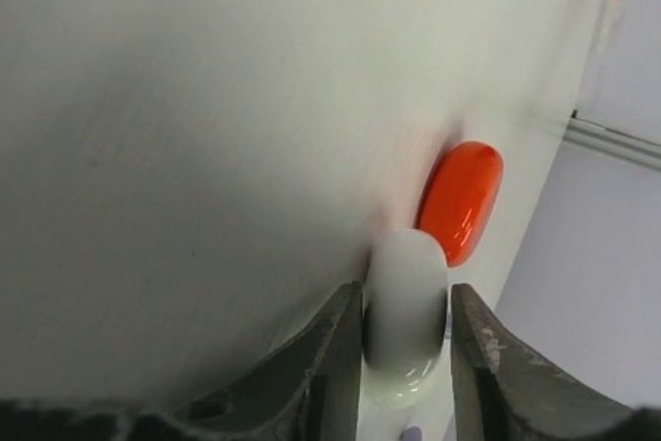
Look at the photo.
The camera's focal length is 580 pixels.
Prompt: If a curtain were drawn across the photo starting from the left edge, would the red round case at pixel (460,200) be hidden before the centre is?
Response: No.

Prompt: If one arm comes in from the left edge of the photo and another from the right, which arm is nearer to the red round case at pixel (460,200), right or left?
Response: Right.

